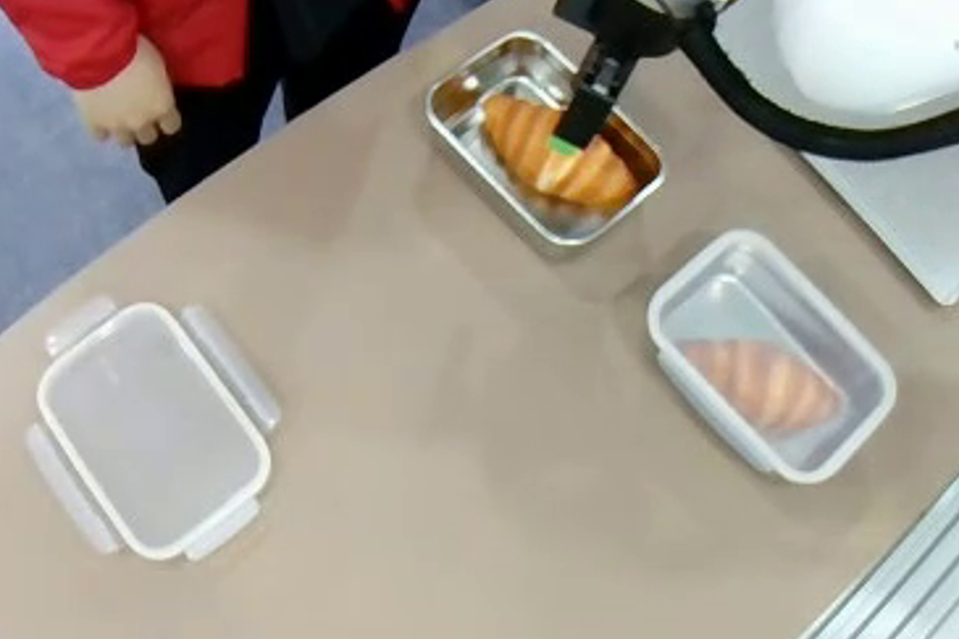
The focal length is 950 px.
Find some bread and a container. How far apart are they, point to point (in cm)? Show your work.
Bread: pixel (592, 177), depth: about 75.6 cm
Container: pixel (736, 287), depth: about 78.4 cm
Offset across the image: about 14.9 cm
Depth offset = 78.4 - 75.6 = 2.8 cm
Total distance = sqrt(offset across the image^2 + depth offset^2) = sqrt(14.9^2 + 2.8^2) = 15.2 cm
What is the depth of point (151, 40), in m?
0.70
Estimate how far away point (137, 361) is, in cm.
69.5
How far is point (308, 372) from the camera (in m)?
0.72
